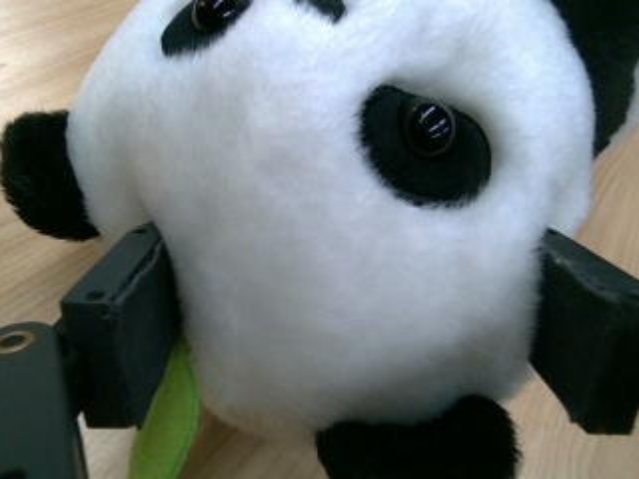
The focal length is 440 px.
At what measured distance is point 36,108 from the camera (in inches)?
6.64

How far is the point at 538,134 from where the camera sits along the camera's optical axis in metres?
0.087

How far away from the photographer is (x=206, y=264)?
81mm

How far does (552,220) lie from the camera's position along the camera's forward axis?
0.083m

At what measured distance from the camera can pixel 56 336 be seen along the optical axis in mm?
65

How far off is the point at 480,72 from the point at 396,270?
41 mm

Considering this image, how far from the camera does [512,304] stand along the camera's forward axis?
78mm

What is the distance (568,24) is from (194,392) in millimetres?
107

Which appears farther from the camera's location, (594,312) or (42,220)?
(42,220)

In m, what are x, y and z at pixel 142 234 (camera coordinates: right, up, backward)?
(-0.036, 0.001, -0.086)

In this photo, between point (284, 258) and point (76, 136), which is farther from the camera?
point (76, 136)

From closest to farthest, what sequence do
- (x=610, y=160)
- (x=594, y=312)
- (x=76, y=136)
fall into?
(x=594, y=312)
(x=76, y=136)
(x=610, y=160)

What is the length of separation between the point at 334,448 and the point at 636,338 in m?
0.051

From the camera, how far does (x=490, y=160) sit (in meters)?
0.086

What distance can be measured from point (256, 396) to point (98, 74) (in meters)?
0.077

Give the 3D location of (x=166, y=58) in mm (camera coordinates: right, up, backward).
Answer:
(-33, 39, -92)

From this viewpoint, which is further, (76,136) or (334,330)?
(76,136)

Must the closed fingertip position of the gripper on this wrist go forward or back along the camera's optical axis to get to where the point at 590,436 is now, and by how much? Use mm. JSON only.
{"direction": "forward", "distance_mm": 47}

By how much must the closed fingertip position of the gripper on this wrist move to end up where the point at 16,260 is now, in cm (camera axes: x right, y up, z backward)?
(-10.2, 0.1, -2.1)

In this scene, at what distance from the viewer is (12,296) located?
0.129 meters

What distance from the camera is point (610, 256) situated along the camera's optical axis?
0.218 m

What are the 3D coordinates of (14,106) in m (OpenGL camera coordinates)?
(-0.123, 0.054, -0.166)

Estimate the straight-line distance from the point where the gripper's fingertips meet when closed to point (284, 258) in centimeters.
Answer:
3.4

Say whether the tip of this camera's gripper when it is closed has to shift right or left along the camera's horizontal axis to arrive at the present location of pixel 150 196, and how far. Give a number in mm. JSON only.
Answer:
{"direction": "left", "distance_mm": 37}

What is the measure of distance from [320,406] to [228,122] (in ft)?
0.183

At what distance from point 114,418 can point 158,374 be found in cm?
1.3

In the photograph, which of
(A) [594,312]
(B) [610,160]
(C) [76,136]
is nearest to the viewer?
(A) [594,312]
